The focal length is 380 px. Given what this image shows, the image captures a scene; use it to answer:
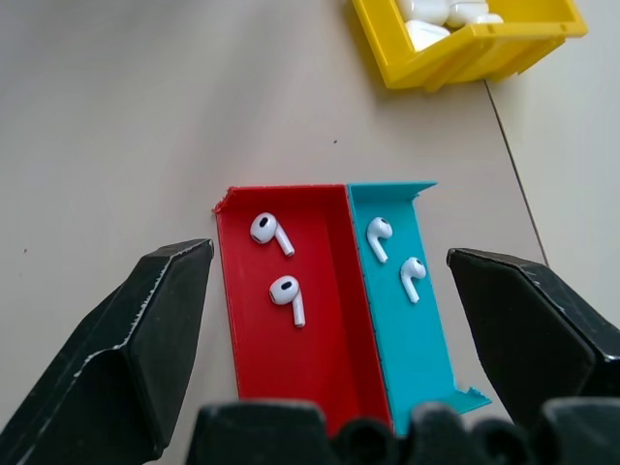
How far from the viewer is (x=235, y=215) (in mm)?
226

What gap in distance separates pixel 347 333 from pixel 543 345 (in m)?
0.17

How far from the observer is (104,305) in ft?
0.21

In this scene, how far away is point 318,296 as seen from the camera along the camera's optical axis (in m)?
0.23

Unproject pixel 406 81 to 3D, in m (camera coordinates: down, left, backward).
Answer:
(-0.110, -0.075, -0.281)

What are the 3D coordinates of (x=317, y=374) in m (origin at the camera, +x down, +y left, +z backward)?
(0.082, -0.007, -0.220)

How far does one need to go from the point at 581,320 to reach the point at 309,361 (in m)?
0.17

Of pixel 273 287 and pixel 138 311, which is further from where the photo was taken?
pixel 273 287

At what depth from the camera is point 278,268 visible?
229 mm

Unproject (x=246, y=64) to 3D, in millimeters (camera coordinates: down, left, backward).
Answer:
(-115, 40, -263)

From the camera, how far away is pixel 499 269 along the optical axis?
0.256 ft

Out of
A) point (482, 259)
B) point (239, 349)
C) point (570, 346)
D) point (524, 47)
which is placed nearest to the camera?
point (570, 346)

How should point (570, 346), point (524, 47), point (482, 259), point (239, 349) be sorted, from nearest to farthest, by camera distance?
point (570, 346)
point (482, 259)
point (239, 349)
point (524, 47)

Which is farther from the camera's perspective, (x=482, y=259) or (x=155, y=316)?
(x=482, y=259)

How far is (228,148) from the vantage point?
0.24 metres

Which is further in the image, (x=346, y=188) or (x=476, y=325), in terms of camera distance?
(x=346, y=188)

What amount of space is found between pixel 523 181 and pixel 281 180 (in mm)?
234

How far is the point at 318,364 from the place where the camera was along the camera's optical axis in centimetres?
22.2

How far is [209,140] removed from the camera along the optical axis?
0.778 ft

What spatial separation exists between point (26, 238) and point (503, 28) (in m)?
0.32

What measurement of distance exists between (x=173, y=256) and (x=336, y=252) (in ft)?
0.56

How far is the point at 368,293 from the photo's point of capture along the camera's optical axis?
0.22m

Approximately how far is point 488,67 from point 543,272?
0.31 m
